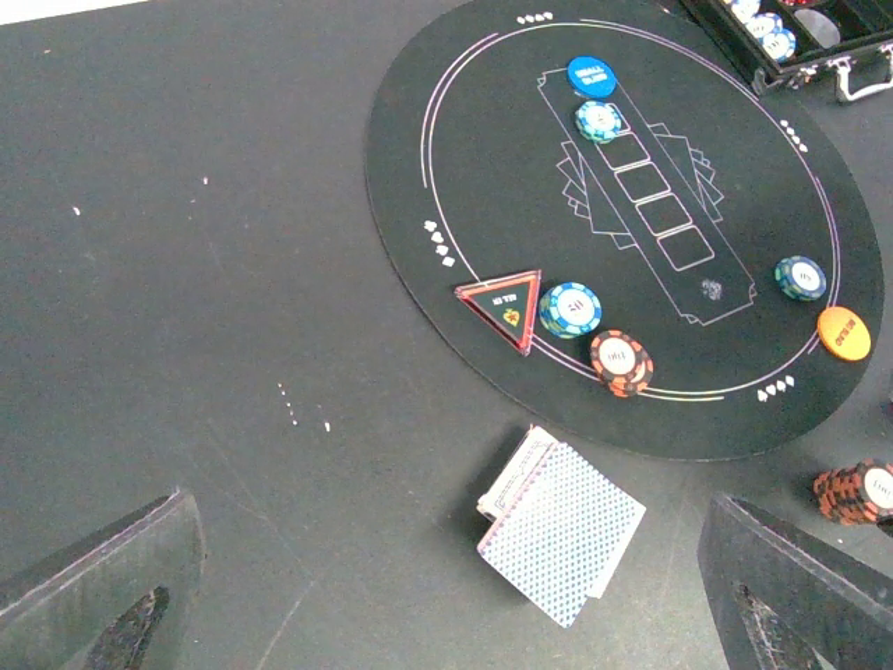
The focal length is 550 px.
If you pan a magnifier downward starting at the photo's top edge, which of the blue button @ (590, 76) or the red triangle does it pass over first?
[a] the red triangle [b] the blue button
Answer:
[b] the blue button
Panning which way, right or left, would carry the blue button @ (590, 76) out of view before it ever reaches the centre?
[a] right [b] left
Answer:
[b] left
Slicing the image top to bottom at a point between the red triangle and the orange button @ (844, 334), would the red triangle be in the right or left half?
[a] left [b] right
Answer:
[a] left
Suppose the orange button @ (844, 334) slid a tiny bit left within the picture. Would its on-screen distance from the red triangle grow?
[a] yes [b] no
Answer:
[b] no
